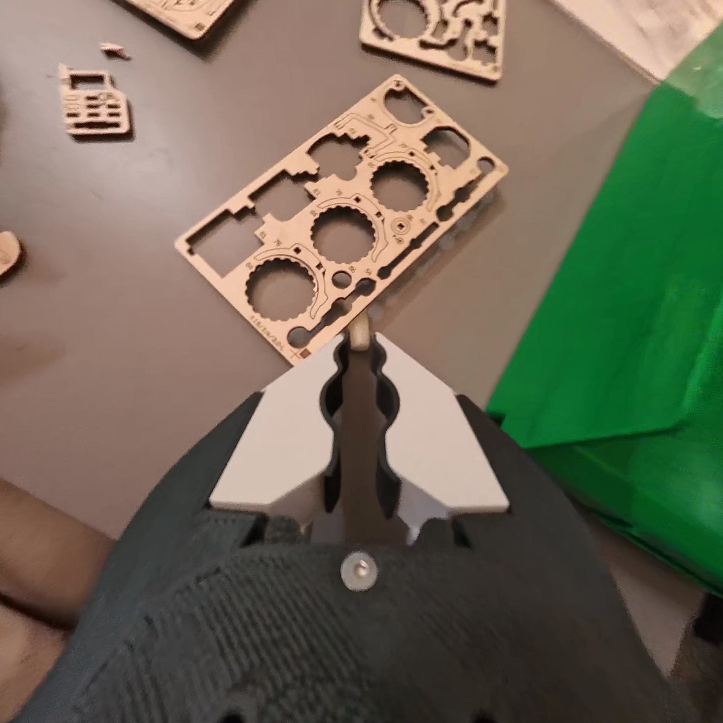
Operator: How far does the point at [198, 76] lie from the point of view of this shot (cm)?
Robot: 16.5 centimeters
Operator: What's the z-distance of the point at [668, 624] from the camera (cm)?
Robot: 17.2 centimeters
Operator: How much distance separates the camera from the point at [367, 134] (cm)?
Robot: 17.4 centimeters
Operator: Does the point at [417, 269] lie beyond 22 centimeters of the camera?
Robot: No
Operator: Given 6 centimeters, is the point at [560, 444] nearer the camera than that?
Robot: No
